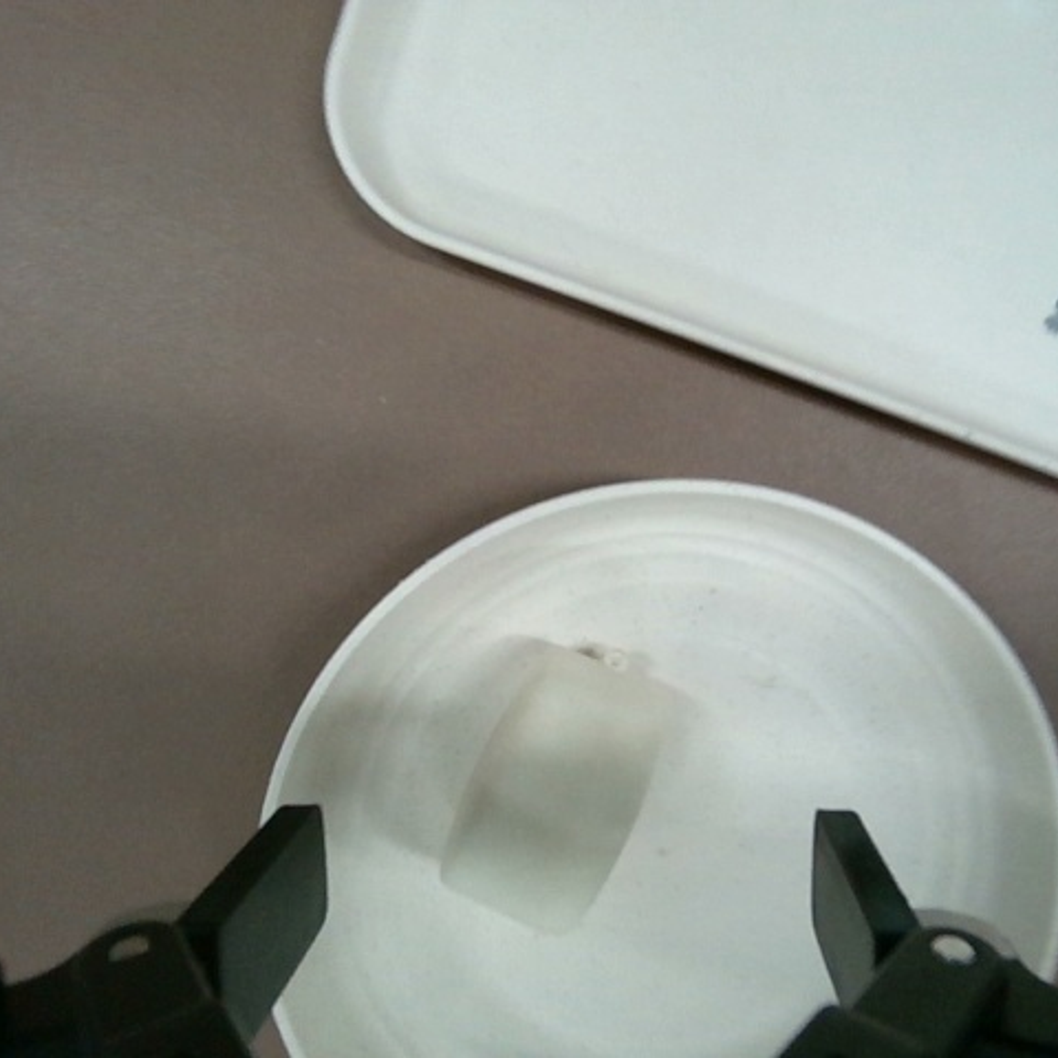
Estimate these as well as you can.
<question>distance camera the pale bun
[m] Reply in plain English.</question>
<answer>Close to 0.21 m.</answer>
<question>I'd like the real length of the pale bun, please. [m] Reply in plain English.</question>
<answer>I make the pale bun about 0.07 m.</answer>
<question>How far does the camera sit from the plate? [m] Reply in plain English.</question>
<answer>I'd estimate 0.22 m.</answer>
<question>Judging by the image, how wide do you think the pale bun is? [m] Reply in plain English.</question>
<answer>Close to 0.04 m.</answer>
